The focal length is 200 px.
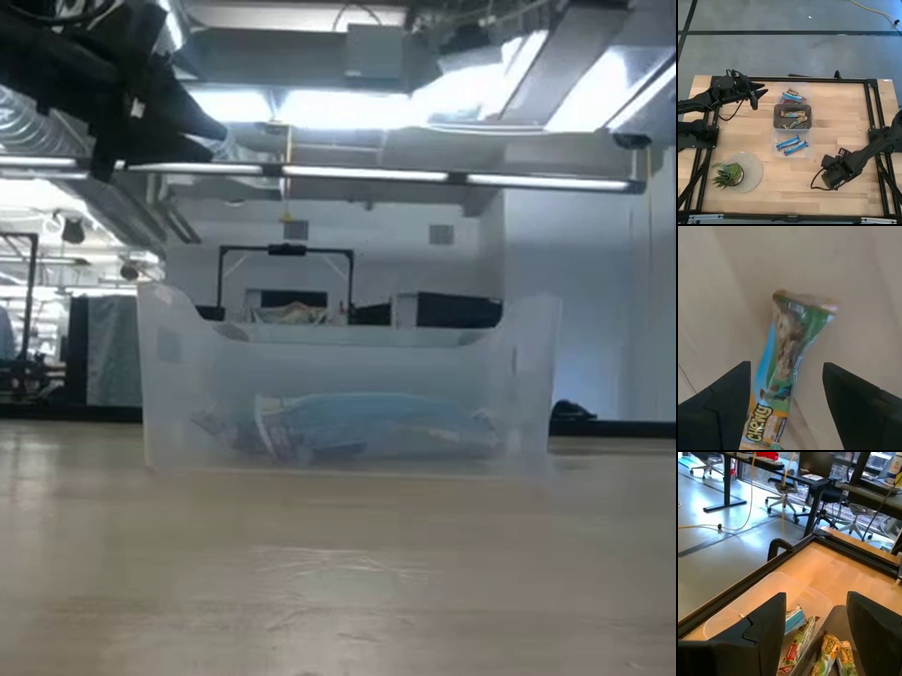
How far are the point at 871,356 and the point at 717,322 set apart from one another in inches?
4.75

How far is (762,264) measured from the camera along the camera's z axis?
0.14 m

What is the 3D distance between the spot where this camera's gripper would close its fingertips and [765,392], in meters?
0.04

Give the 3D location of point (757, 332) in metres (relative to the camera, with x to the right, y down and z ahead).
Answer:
(-0.025, -0.004, 0.147)

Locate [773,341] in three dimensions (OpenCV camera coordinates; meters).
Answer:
(-0.012, 0.002, 0.141)

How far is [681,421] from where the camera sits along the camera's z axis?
0.03 meters

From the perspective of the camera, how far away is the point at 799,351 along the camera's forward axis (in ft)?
0.47

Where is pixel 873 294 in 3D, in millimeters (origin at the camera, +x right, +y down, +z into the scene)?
(60, -31, 152)

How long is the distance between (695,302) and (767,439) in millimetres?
117

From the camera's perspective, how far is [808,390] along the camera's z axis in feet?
0.53

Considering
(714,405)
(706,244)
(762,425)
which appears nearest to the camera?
(714,405)

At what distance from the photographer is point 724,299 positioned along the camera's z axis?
139 mm

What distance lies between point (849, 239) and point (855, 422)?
0.12 m

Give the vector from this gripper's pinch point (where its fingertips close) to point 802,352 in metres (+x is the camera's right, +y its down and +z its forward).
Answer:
(0.010, -0.008, 0.035)

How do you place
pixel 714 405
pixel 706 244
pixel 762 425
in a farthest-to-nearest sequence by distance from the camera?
pixel 762 425, pixel 706 244, pixel 714 405

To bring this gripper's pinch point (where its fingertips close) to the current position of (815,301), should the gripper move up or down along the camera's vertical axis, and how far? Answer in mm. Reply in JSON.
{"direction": "up", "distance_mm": 44}

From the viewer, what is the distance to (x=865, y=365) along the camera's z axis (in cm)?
16.4

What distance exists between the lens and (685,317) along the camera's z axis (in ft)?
0.45

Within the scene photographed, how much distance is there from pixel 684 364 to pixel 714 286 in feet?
0.21

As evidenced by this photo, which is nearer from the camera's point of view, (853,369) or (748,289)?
(748,289)

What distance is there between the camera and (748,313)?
5.63 inches

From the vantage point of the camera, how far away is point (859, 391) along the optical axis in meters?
0.07

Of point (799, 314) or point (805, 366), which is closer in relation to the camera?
point (799, 314)

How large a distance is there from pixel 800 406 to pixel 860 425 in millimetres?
94

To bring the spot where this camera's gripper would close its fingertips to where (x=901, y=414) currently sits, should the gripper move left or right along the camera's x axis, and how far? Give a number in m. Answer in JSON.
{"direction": "right", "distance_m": 0.033}

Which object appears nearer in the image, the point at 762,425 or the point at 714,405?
the point at 714,405

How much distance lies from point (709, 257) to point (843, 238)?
9.2cm
